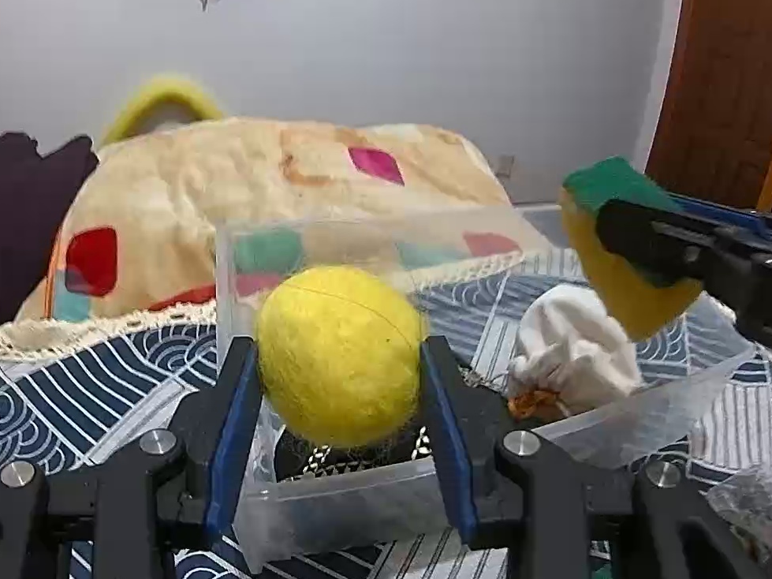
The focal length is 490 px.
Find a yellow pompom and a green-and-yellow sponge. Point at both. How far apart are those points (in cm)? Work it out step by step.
Yellow pompom: pixel (339, 340), depth ~ 10.9 cm
Green-and-yellow sponge: pixel (641, 304), depth ~ 13.8 cm
Difference in the image plane ~ 10.0 cm
Depth difference = 13.8 - 10.9 = 2.9 cm
Straight-line distance = sqrt(difference in the image plane**2 + depth difference**2) = sqrt(10.0**2 + 2.9**2) = 10.4 cm
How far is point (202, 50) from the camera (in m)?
1.373
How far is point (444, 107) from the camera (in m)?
1.722
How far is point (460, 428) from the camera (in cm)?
8.3
